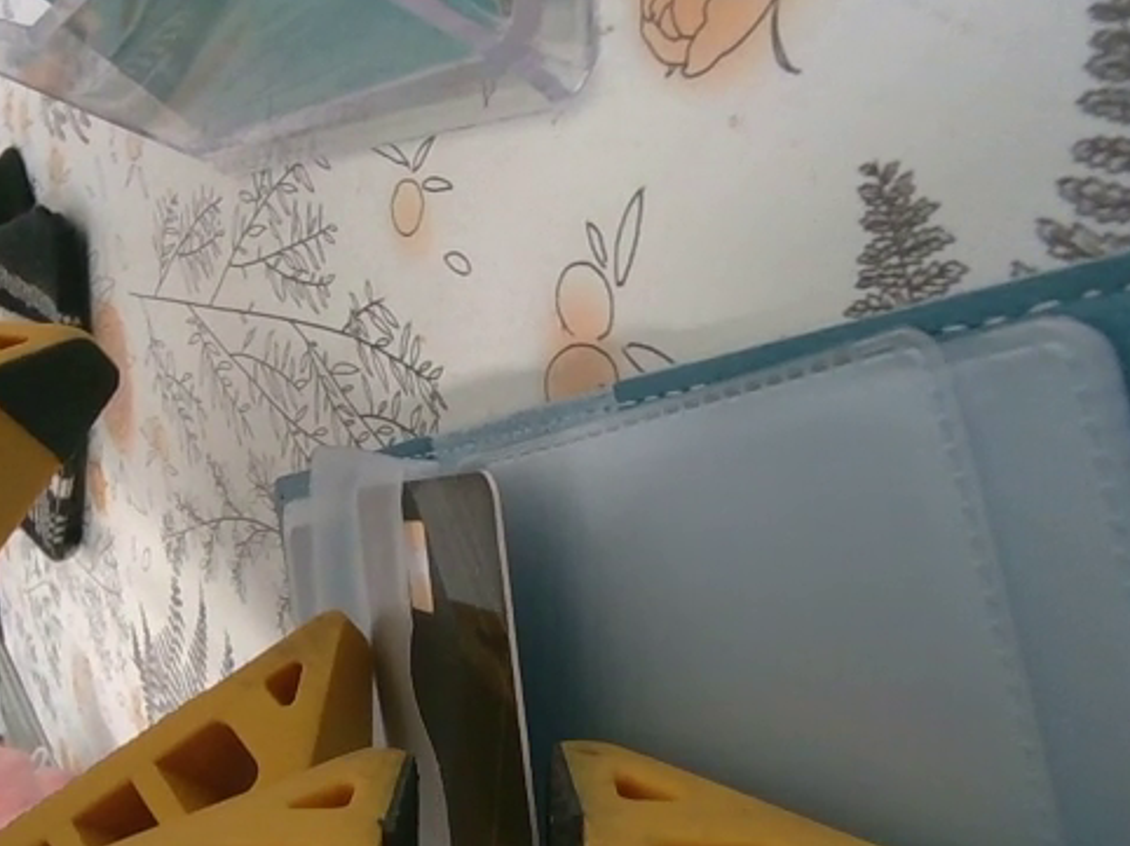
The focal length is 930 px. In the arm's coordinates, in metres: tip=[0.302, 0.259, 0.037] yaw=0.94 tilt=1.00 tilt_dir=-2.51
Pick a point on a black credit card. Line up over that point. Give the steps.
Black credit card: pixel (465, 669)
Going straight down, the gripper lands at: (613, 742)
Error right in the image ≈ -0.015 m
Error up in the image ≈ 0.005 m
Image right, in the arm's axes = (cos(yaw), sin(yaw)) = (cos(0.94), sin(0.94)) = (0.590, 0.808)
Image up, in the arm's axes = (-sin(yaw), cos(yaw)) = (-0.808, 0.590)
Move = error right * image right + error up * image up = -0.015 * (0.590, 0.808) + 0.005 * (-0.808, 0.590) = (-0.013, -0.009) m
Target = tip + move = (0.302, 0.259) + (-0.013, -0.009) = (0.289, 0.250) m
Distance to move = sqrt((-0.013)^2 + (-0.009)^2) = 0.016 m
Already lined up (within 0.02 m)? 0.016 < 0.02, so yes
